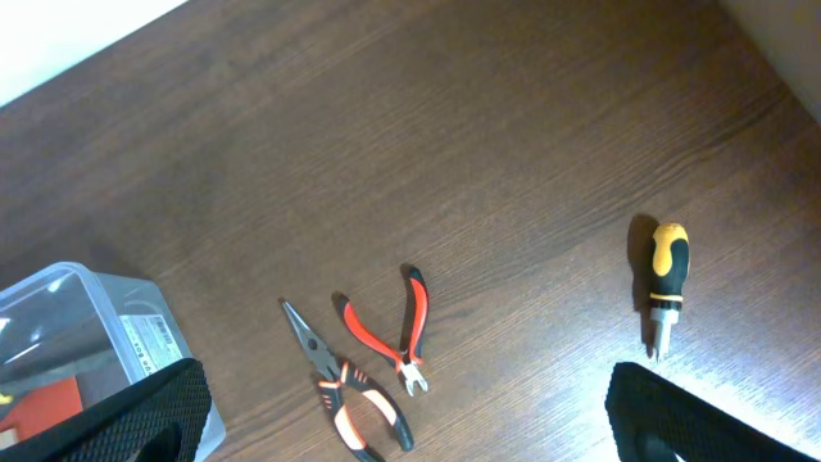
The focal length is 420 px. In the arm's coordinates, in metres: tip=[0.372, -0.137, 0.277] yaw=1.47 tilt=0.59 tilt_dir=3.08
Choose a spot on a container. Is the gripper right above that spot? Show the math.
Container: pixel (90, 331)
Going straight down, the gripper lands at: (416, 320)
Gap right in the image ≈ -0.302 m
Gap up in the image ≈ -0.013 m
Image right, in the arm's axes = (cos(yaw), sin(yaw)) = (cos(1.47), sin(1.47)) = (0.101, 0.995)
Image up, in the arm's axes = (-sin(yaw), cos(yaw)) = (-0.995, 0.101)
Move = gap right · image right + gap up · image up = -0.302 · (0.101, 0.995) + (-0.013) · (-0.995, 0.101) = (-0.018, -0.302) m
Goal = tip + move = (0.372, -0.137) + (-0.018, -0.302) = (0.354, -0.439) m
Distance to move = √((-0.018)² + (-0.302)²) = 0.303 m
Lined up (within 0.02 m)? 0.303 ≥ 0.02, so no
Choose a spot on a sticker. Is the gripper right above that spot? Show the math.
Sticker: pixel (155, 347)
Going straight down, the gripper lands at: (416, 320)
Gap right in the image ≈ -0.201 m
Gap up in the image ≈ -0.019 m
Image right, in the arm's axes = (cos(yaw), sin(yaw)) = (cos(1.47), sin(1.47)) = (0.101, 0.995)
Image up, in the arm's axes = (-sin(yaw), cos(yaw)) = (-0.995, 0.101)
Move = gap right · image right + gap up · image up = -0.201 · (0.101, 0.995) + (-0.019) · (-0.995, 0.101) = (-0.001, -0.202) m
Goal = tip + move = (0.372, -0.137) + (-0.001, -0.202) = (0.371, -0.339) m
Distance to move = √((-0.001)² + (-0.202)²) = 0.202 m
Lined up (within 0.02 m)? 0.202 ≥ 0.02, so no
